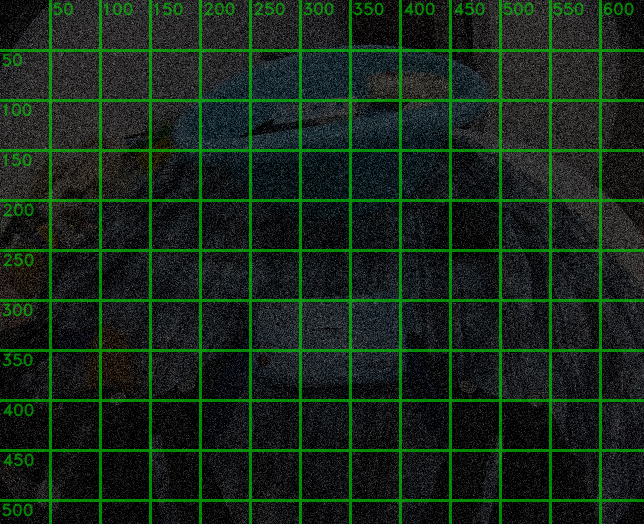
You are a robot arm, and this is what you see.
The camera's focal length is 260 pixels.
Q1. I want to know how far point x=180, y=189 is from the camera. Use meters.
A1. 0.344 meters

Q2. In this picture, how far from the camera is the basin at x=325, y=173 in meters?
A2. 0.163 meters

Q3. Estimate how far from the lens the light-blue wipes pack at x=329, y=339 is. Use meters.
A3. 0.110 meters

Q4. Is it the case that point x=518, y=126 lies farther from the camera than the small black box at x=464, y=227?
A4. Yes

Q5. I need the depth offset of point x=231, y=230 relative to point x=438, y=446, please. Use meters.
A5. 0.154 meters

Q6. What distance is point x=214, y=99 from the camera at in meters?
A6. 0.240 meters

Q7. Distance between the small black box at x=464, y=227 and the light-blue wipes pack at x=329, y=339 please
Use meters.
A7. 0.131 meters

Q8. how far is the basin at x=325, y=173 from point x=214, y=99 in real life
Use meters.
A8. 0.203 meters

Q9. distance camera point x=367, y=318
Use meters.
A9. 0.113 meters

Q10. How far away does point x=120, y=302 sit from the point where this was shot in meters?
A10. 0.215 meters

